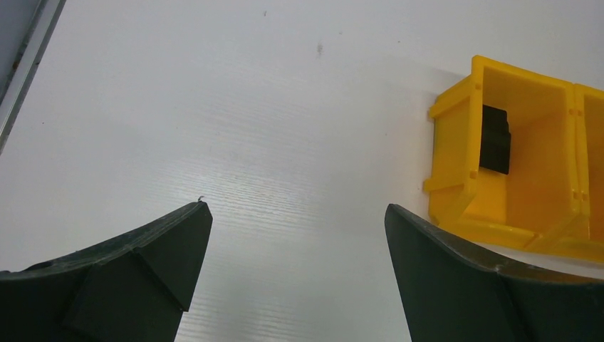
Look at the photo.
Is pixel (x=479, y=127) located more distant from the camera compared to pixel (x=69, y=298)? Format: JSON Answer: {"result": true}
Depth of pixel (x=433, y=117) from the viewer in millimeters? A rough figure will do. Format: JSON Answer: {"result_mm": 364}
Does pixel (x=243, y=191) or pixel (x=525, y=140) sit farther from the camera? Format: JSON Answer: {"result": "pixel (x=525, y=140)"}
